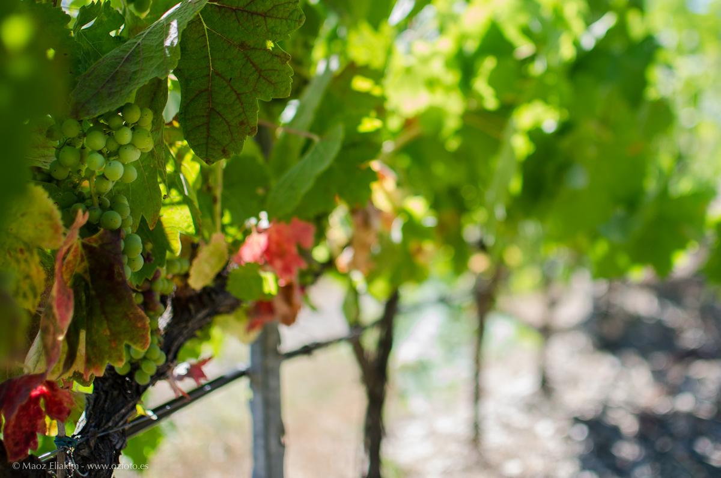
How wide is the grape bunch at column 101, row 171 from the gripper's point of view? Give it in centimetres.

I'd put it at 7.5 cm.

Is the red leaf at column 278, row 248's width bigger than 20 cm?

nope

